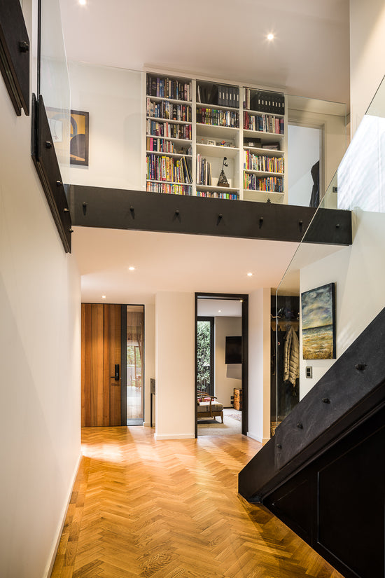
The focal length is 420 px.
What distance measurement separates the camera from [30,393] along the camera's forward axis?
1915mm

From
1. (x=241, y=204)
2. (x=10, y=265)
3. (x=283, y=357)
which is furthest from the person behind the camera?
(x=241, y=204)

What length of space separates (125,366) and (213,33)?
6126mm

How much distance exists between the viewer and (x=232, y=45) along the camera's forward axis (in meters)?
4.80

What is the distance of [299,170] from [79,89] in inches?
85.6

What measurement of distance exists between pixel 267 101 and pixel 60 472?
3.89 meters

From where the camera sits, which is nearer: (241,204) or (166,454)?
(241,204)

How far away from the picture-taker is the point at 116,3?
4230 millimetres

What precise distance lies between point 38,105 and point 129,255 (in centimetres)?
268

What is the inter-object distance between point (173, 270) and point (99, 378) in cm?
408

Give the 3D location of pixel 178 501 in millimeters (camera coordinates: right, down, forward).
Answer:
(-132, 2056, 4113)

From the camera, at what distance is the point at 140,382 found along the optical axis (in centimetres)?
877

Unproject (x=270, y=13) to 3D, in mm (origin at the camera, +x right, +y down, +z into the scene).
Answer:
(800, -2821, 4352)

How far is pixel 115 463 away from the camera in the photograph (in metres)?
5.52

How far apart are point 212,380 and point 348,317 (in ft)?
29.7

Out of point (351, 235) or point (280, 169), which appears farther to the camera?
point (280, 169)

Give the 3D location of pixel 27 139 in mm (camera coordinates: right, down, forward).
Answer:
(-679, -615, 1749)

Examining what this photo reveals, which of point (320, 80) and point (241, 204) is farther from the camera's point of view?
point (320, 80)

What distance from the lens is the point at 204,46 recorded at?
15.8ft

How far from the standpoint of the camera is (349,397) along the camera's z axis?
219cm

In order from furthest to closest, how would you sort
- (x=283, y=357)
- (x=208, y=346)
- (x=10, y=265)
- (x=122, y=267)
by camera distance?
(x=208, y=346)
(x=122, y=267)
(x=283, y=357)
(x=10, y=265)

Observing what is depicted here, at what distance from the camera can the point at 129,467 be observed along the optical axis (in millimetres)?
5328

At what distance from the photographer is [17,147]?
1546 millimetres
